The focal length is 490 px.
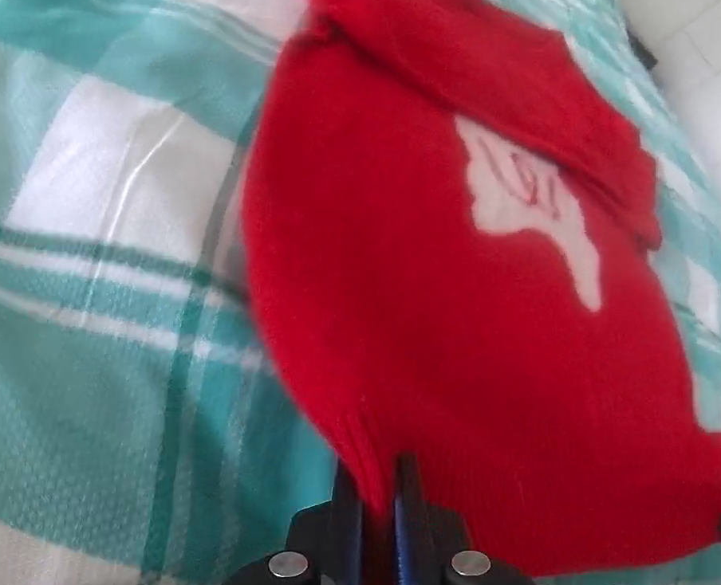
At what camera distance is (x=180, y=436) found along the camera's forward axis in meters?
0.127

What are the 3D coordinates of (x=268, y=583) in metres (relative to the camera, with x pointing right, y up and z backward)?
(-0.015, -0.046, -0.067)

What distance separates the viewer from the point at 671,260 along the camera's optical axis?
43.2cm

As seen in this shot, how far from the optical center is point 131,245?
0.478 feet

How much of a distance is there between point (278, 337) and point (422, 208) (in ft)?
0.359

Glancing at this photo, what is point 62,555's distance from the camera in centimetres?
9.2

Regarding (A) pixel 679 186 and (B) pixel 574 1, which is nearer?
(A) pixel 679 186

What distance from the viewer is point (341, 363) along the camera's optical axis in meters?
0.154

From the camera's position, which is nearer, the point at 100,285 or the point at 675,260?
the point at 100,285

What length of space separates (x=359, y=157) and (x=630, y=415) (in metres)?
0.195

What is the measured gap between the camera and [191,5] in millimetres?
224

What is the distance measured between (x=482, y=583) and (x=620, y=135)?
0.481 metres

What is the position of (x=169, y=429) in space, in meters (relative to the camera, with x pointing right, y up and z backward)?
(-0.054, -0.037, -0.127)

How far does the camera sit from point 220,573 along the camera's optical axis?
0.113m

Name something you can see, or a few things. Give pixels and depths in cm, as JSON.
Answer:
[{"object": "red sweater", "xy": [443, 288], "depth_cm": 20.5}, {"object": "pale motif", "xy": [529, 209], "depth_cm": 28.3}]

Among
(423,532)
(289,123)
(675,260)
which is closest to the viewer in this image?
(423,532)

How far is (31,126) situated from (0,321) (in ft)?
0.257

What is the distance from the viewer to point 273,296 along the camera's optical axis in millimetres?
154
